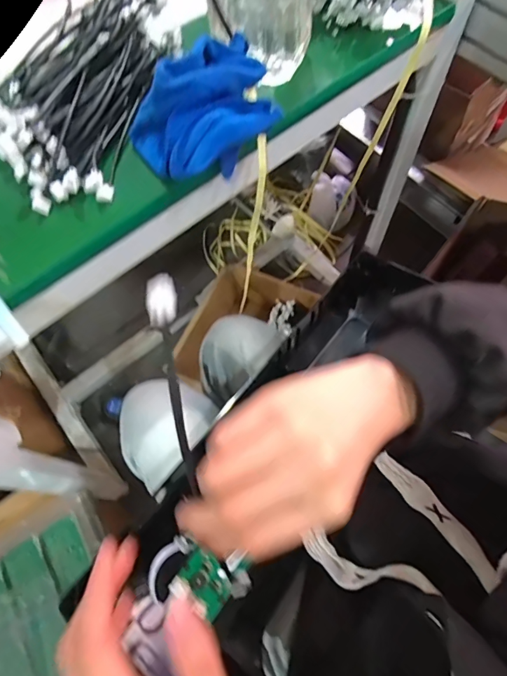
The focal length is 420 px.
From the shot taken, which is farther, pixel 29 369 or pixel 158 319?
pixel 29 369

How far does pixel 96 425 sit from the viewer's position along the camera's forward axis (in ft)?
3.440

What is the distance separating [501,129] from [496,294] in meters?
1.335

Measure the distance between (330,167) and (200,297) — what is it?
645 millimetres

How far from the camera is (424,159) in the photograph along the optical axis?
110.6cm

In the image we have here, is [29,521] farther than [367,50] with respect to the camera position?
Yes

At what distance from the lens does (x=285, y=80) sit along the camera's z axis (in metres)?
0.430

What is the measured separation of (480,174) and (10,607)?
4.507 ft

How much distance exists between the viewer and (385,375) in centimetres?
24.6

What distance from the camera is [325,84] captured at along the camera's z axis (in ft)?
1.403

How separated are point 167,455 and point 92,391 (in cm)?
68.0

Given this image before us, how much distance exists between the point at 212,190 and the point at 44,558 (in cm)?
66.1

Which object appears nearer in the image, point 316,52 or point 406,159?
point 316,52

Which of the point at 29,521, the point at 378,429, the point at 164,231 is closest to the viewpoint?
the point at 378,429

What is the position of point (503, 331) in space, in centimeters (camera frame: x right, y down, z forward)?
(15.9, -0.4, 26.8)

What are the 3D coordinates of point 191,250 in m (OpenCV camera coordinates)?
(-0.180, -0.254, 1.224)

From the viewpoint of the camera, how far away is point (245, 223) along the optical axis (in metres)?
1.298

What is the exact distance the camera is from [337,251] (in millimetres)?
1228

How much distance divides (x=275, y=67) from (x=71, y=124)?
0.681ft

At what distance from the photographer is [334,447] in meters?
0.203

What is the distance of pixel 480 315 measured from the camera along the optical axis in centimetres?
26.8

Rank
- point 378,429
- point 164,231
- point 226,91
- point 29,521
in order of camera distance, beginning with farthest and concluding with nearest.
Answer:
point 29,521, point 164,231, point 226,91, point 378,429

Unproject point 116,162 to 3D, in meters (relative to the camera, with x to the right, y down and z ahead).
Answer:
(-0.129, -0.165, 0.395)
